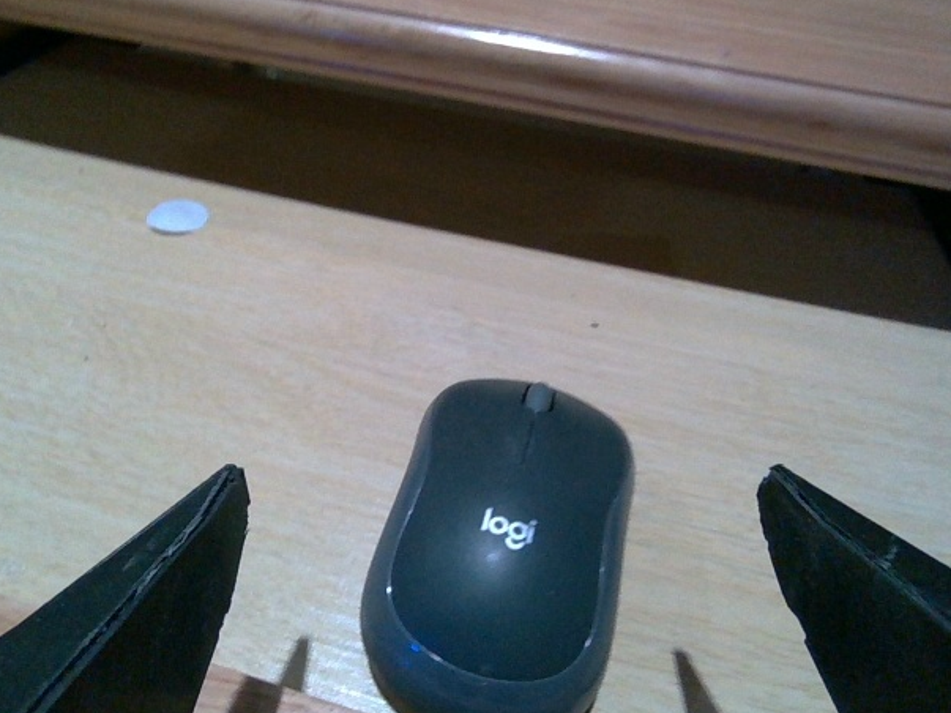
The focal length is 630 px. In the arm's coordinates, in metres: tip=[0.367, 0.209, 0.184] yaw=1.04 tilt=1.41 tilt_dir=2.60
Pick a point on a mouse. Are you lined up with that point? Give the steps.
Mouse: pixel (502, 549)
Spot straight below the gripper: (473, 613)
Offset right in the image ≈ 0.007 m
Offset up in the image ≈ 0.012 m
Image right, in the arm's axes = (cos(yaw), sin(yaw)) = (cos(1.04), sin(1.04)) = (0.506, 0.862)
Image up, in the arm's axes = (-sin(yaw), cos(yaw)) = (-0.862, 0.506)
Move = offset right * image right + offset up * image up = 0.007 * (0.506, 0.862) + 0.012 * (-0.862, 0.506) = (-0.007, 0.012) m
New position = tip + move = (0.367, 0.209) + (-0.007, 0.012) = (0.360, 0.221) m
Distance to move = sqrt((-0.007)^2 + 0.012^2) = 0.014 m
Lined up (within 0.02 m)? 0.014 < 0.02, so yes
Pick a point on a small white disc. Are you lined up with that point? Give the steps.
Small white disc: pixel (180, 218)
Spot straight below the gripper: (473, 613)
Offset right in the image ≈ -0.118 m
Offset up in the image ≈ 0.175 m
Image right, in the arm's axes = (cos(yaw), sin(yaw)) = (cos(1.04), sin(1.04)) = (0.506, 0.862)
Image up, in the arm's axes = (-sin(yaw), cos(yaw)) = (-0.862, 0.506)
Move = offset right * image right + offset up * image up = -0.118 * (0.506, 0.862) + 0.175 * (-0.862, 0.506) = (-0.211, -0.013) m
New position = tip + move = (0.367, 0.209) + (-0.211, -0.013) = (0.156, 0.196) m
Distance to move = sqrt((-0.211)^2 + (-0.013)^2) = 0.211 m
Lined up (within 0.02 m)? 0.211 >= 0.02, so no
